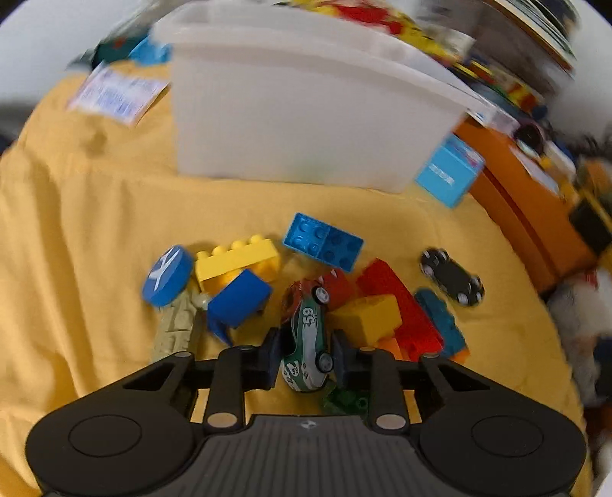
is the yellow cloth @ (95,229) more distant from the lens than pixel (348,126) Answer: no
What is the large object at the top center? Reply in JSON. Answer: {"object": "white plastic bin"}
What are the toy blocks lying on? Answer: The toy blocks are lying on a yellow cloth.
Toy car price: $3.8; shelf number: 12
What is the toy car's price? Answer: $3.8
Range to pixel (227,179)? Give it in inches. Answer: around 9.1 inches
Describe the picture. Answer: A black gripper reaches over a pile of colorful toy blocks and toy cars on a yellow cloth, with a white plastic bin behind them.
The yellow cloth @ (95,229) from pixel (424,248), distance? Give it in inches. Answer: around 10.9 inches
